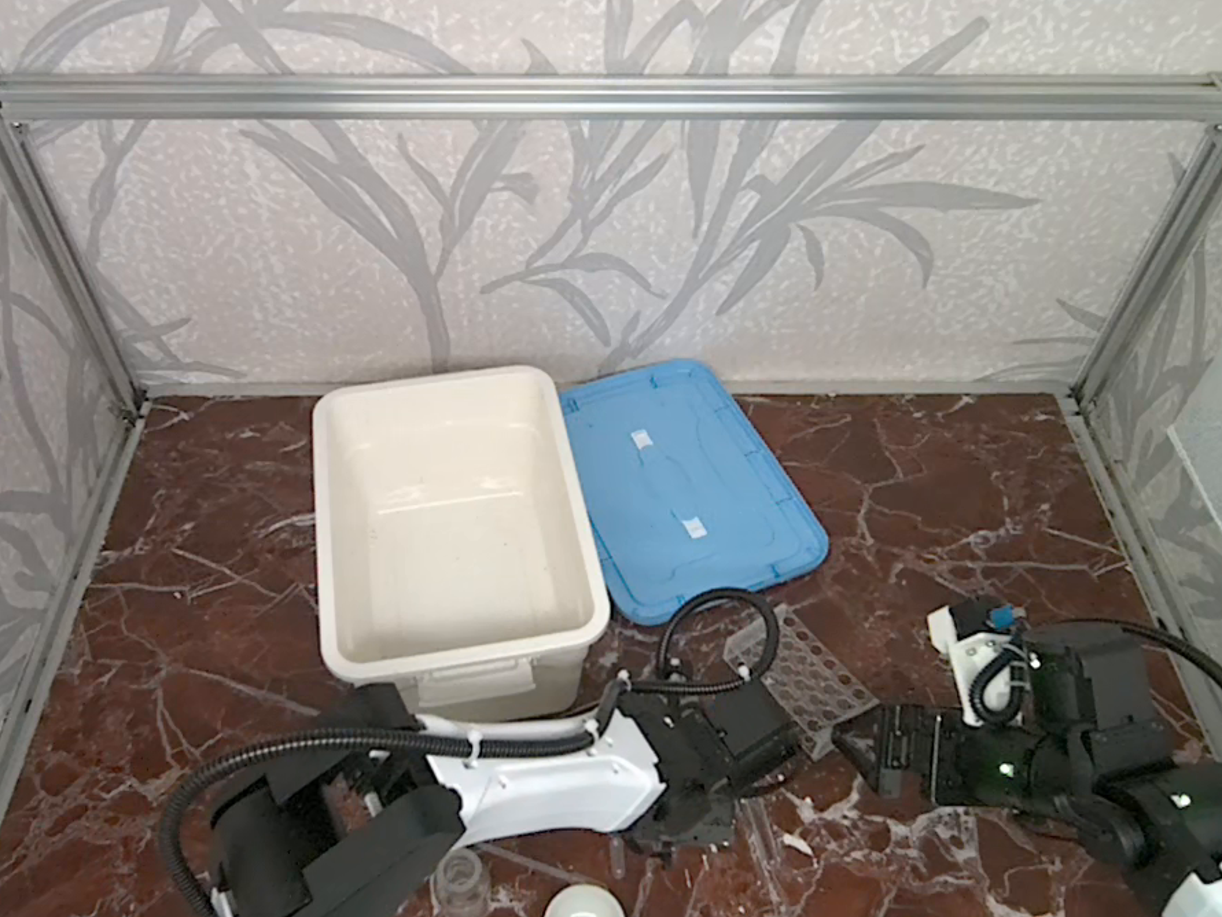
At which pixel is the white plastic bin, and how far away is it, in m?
(460, 573), 1.066 m
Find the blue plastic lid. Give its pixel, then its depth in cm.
(689, 504), 112.0 cm
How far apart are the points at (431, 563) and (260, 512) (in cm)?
21.2
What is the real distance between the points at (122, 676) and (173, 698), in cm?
6.2
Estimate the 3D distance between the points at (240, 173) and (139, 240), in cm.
15.4
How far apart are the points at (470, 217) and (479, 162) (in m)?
0.069
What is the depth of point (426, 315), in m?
1.200
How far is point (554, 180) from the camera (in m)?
1.063
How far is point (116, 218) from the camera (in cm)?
108.9
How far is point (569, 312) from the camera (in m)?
1.198
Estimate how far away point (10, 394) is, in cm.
104.0
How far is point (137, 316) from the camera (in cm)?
119.0
